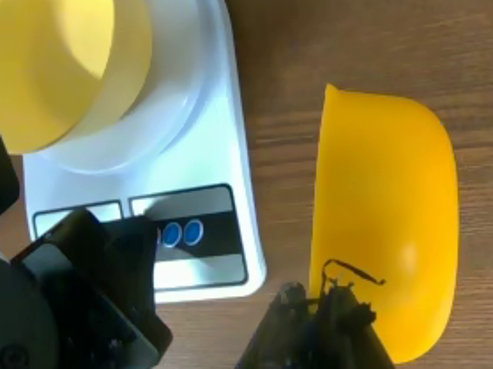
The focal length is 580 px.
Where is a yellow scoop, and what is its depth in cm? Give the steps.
Pixel: (387, 221)
Opposite edges: (313, 222), (458, 230)
Apparent size = √((458 - 313)² + (230 - 222)²) = 145 px
Real size ≈ 3.1 cm
Distance = focal length × real size / apparent size = 580 × 3.1 / 145 = 12.4 cm
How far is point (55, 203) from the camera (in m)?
0.350
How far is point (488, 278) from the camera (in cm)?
28.1
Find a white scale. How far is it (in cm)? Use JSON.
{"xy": [159, 166], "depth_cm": 32.5}
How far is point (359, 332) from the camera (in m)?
0.074
